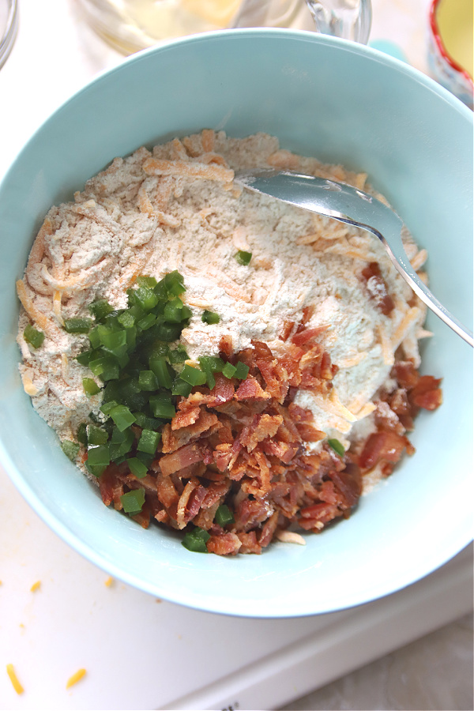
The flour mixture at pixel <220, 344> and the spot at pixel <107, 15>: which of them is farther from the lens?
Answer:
Of the flour mixture at pixel <220, 344> and the spot at pixel <107, 15>, the one with the larger depth is the spot at pixel <107, 15>.
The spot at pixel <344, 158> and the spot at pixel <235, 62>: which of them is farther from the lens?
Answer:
Of the spot at pixel <344, 158> and the spot at pixel <235, 62>, the one with the larger depth is the spot at pixel <344, 158>.
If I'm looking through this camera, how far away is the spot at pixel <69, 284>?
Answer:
The spot at pixel <69, 284> is at a depth of 0.255 m.
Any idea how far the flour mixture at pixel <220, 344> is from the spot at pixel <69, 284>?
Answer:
The 3D distance between the flour mixture at pixel <220, 344> and the spot at pixel <69, 284> comes to 0.068 m.
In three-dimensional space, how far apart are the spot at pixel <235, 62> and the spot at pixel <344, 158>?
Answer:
The direct distance between the spot at pixel <235, 62> and the spot at pixel <344, 158> works out to 0.073 m.
